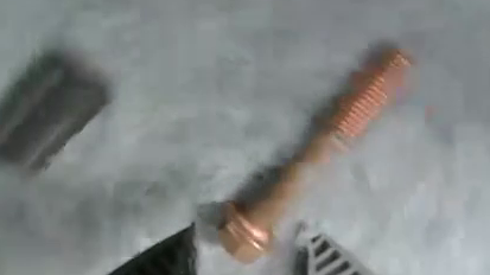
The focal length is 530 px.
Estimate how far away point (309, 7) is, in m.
0.139
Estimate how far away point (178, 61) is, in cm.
14.4
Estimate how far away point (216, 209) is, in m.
0.168
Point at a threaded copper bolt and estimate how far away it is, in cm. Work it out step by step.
Pixel: (246, 234)
Opposite edges: (228, 251), (394, 48)
Size in pixels = √((394 − 228)² + (251 − 48)²) = 262 px
Actual size ≈ 7.6 cm
Distance = focal length × actual size ÷ size in pixels = 530 × 7.6 ÷ 262 = 15.4 cm
